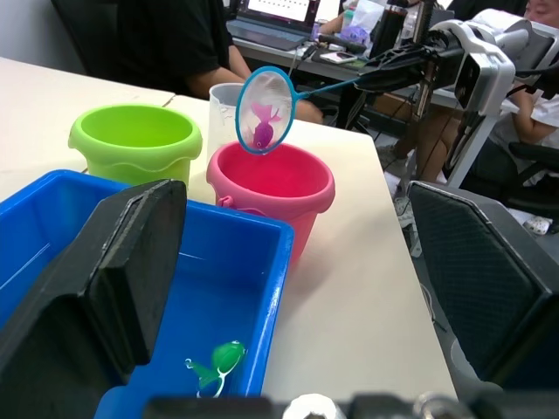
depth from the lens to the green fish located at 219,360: 223mm
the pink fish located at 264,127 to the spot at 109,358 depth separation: 238mm
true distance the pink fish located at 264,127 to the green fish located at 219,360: 190mm
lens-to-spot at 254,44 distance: 1109mm
